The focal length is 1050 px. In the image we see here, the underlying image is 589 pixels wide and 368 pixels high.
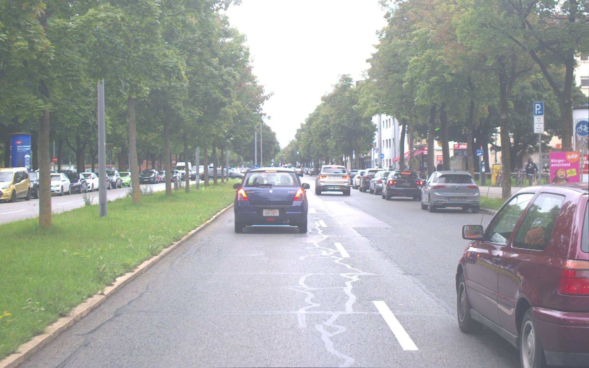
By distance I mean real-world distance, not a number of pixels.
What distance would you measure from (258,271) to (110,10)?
8.60m

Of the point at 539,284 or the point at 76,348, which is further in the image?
the point at 76,348

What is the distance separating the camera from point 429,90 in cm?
4659

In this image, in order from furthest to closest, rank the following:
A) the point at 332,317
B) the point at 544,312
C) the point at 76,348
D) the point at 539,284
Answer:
the point at 332,317, the point at 76,348, the point at 539,284, the point at 544,312

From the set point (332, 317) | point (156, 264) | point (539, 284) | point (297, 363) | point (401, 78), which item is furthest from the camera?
point (401, 78)

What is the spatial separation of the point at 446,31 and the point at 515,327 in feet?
120

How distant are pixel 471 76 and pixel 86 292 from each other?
34.5 meters

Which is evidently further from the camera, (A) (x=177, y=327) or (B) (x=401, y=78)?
(B) (x=401, y=78)

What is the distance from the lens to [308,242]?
20.6 meters

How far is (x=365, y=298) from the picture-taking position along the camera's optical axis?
1192 centimetres

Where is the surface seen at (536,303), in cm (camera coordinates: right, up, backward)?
(159, -80, -684)

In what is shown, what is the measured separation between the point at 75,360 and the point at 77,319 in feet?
5.28

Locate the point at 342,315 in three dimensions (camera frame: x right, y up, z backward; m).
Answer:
(0.51, -1.37, -10.76)

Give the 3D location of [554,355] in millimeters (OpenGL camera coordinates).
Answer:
(1608, -1071, -6445)

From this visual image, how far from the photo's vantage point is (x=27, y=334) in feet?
27.5

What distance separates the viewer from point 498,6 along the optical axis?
96.5 ft

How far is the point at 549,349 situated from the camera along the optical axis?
650cm

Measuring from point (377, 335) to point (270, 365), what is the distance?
72.7 inches

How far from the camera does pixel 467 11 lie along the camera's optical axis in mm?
32958

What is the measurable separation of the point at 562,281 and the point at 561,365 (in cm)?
55

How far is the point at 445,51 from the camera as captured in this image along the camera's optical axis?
43.2 metres

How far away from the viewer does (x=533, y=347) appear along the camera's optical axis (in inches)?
282

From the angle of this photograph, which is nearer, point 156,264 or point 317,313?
point 317,313
